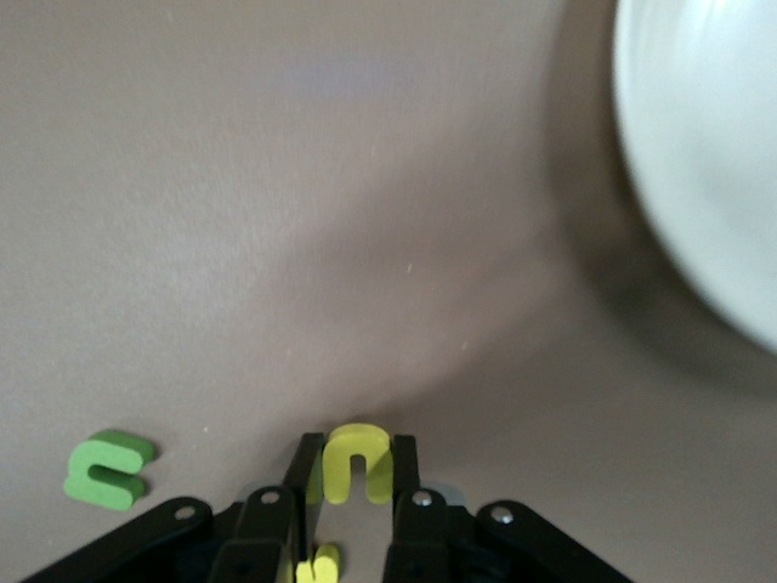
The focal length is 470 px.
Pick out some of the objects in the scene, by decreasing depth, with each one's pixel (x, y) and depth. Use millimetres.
green foam letter: [103, 469], 164 mm
white plate: [696, 80], 147 mm

